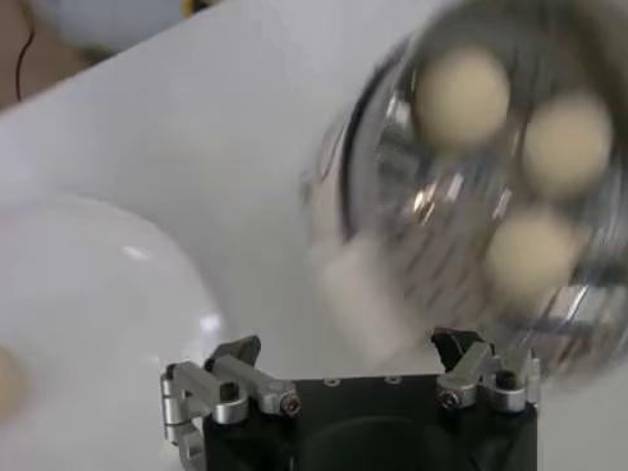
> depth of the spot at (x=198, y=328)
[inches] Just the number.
17.6
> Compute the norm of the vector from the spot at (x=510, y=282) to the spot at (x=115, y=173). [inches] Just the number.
15.5
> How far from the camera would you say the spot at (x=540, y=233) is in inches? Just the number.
13.5
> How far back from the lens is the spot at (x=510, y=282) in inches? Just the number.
13.9
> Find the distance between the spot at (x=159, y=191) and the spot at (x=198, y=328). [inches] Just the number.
5.9
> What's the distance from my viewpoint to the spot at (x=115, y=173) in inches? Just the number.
17.3
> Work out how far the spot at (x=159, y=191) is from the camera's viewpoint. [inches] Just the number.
17.7
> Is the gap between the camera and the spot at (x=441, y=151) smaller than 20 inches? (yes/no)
Yes
